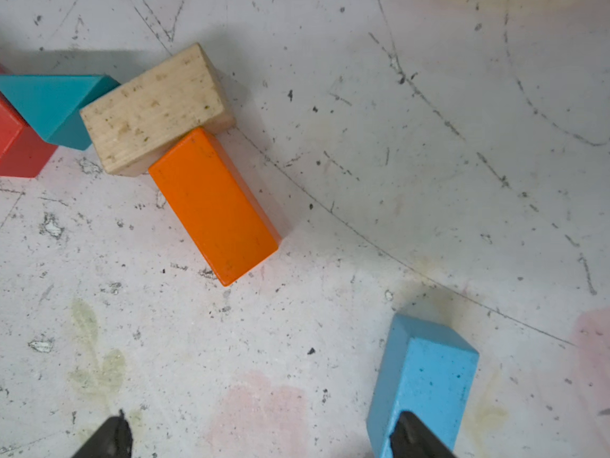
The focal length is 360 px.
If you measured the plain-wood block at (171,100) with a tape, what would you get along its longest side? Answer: 6.0 centimeters.
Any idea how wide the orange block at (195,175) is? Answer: 3.1 centimeters.
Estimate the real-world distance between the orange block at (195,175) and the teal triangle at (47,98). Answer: 7.4 centimeters.
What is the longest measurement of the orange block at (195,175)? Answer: 5.9 centimeters.
